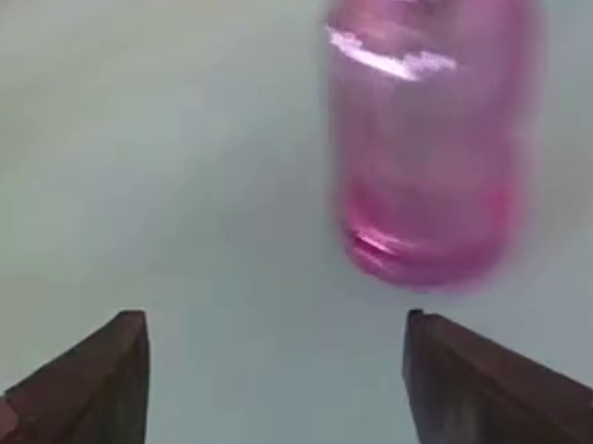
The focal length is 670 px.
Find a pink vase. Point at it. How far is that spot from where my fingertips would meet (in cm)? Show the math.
Where the fingertips would meet: pixel (280, 340), depth ≈ 11.0 cm
Pink vase: pixel (430, 114), depth ≈ 18.7 cm
Forward = object depth − fingertip depth = 18.7 − 11.0 = 7.7 cm
Right of the fingertips ≈ 4.9 cm
Down from the fingertips ≈ -4.9 cm
Distance = √(forward² + right² + down²) = √(7.7² + 4.9² + (-4.9)²) = 10.4 cm
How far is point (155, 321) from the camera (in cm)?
25.0
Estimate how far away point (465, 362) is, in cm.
8.4
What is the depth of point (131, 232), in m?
0.28
